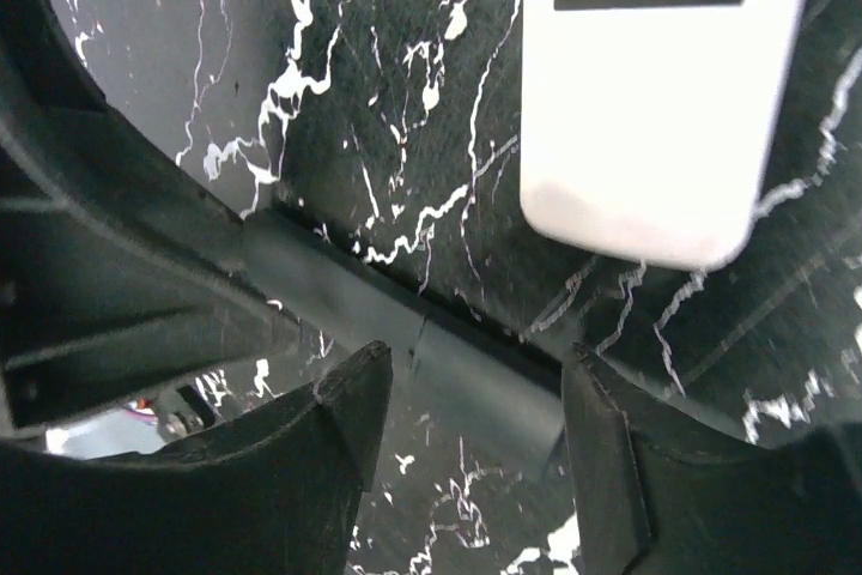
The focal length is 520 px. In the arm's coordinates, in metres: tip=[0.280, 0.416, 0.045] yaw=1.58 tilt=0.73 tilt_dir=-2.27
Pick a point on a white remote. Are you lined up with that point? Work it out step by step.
White remote: at (656, 74)
Spot straight below the gripper: (518, 320)
Gap right in the image ≈ 0.043 m
Gap up in the image ≈ 0.075 m
Image right, in the arm's axes = (cos(yaw), sin(yaw)) = (cos(1.58), sin(1.58)) = (-0.009, 1.000)
Image up, in the arm's axes = (-sin(yaw), cos(yaw)) = (-1.000, -0.009)
Move = gap right · image right + gap up · image up = 0.043 · (-0.009, 1.000) + 0.075 · (-1.000, -0.009) = (-0.075, 0.042) m
Goal = tip + move = (0.280, 0.416) + (-0.075, 0.042) = (0.205, 0.458) m
Distance to move = √((-0.075)² + 0.042²) = 0.086 m
Lined up (within 0.02 m)? 0.086 ≥ 0.02, so no
